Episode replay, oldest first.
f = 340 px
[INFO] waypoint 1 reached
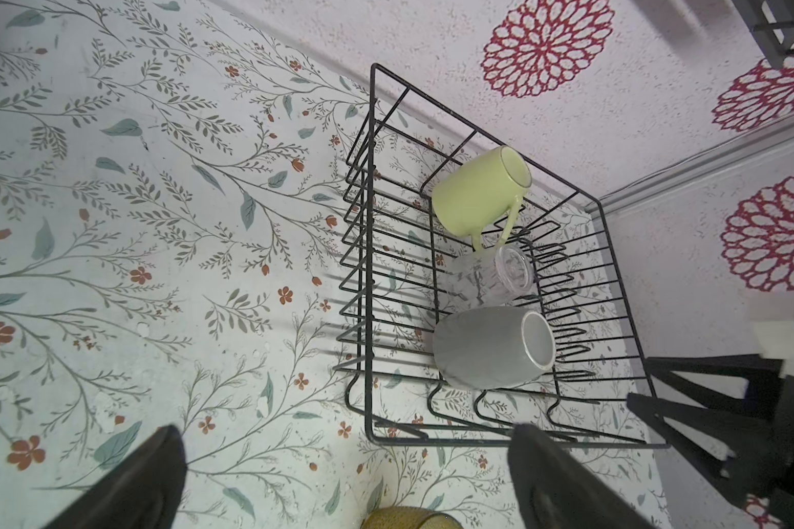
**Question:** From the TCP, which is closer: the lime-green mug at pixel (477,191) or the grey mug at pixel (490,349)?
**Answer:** grey mug

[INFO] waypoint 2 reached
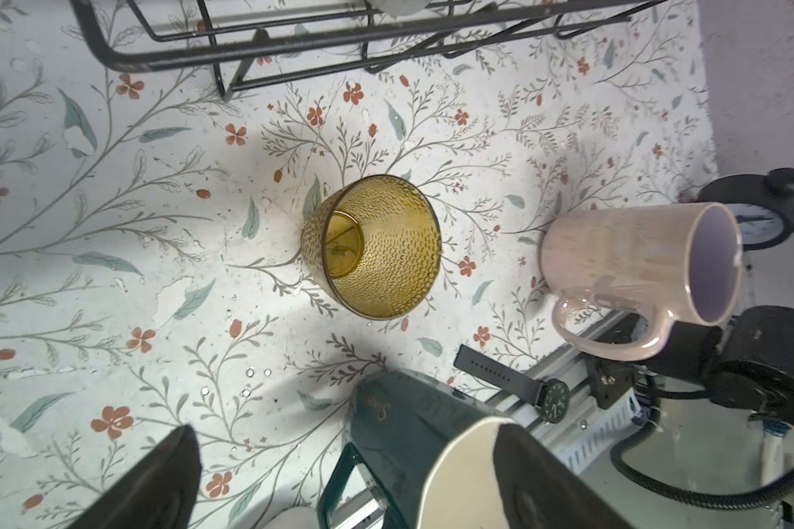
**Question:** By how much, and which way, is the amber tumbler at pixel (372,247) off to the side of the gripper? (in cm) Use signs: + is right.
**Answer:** 1.0

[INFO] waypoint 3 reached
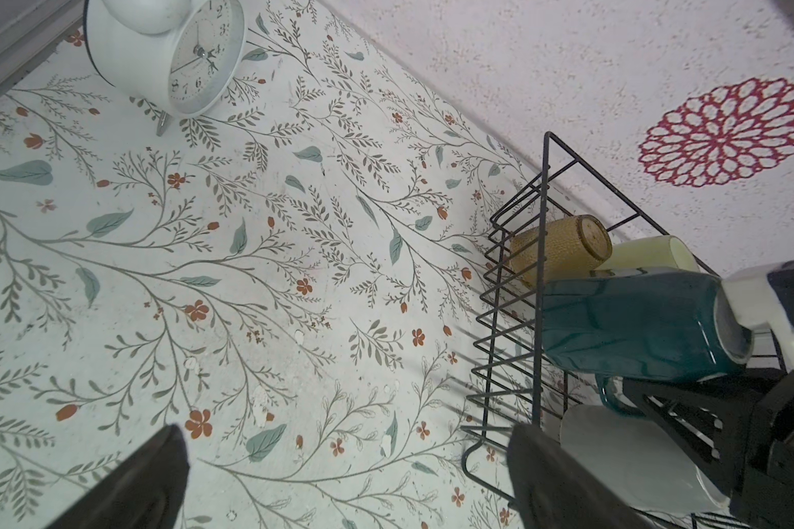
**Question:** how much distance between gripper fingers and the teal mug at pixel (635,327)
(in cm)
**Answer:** 25.4

